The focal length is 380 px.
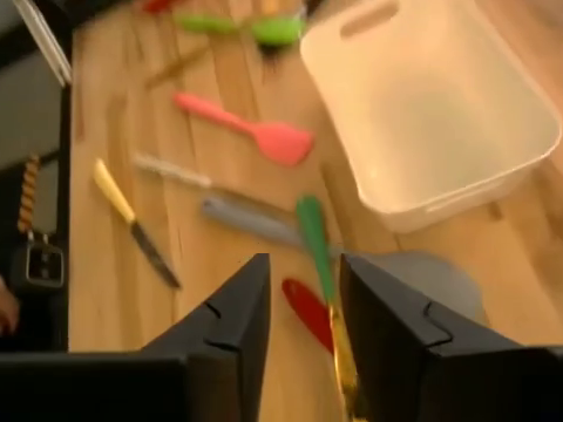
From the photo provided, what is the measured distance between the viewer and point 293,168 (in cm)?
39.3

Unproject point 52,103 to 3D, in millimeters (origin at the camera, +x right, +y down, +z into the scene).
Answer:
(-367, -172, 602)

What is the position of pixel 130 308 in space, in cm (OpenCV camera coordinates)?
(-15.8, 10.2, 39.8)

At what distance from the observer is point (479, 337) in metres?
0.06

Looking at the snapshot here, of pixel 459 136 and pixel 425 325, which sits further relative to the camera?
pixel 459 136

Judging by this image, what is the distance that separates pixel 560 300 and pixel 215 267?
28.9 centimetres

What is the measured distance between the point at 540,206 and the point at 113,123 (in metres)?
0.49

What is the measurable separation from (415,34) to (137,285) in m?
0.38

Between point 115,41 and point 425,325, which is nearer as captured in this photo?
point 425,325

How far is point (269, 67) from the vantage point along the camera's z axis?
451 millimetres

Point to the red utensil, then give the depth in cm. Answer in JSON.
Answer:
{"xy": [311, 314], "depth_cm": 33.1}

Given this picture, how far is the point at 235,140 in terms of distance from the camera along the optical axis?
0.43 meters

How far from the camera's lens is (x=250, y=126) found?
1.393ft

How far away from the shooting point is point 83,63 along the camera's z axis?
58.4 cm

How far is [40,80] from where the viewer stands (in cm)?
61.3

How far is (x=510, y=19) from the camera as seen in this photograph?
36.9cm

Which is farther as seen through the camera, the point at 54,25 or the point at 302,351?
the point at 54,25

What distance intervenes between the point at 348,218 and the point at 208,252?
5.76 inches
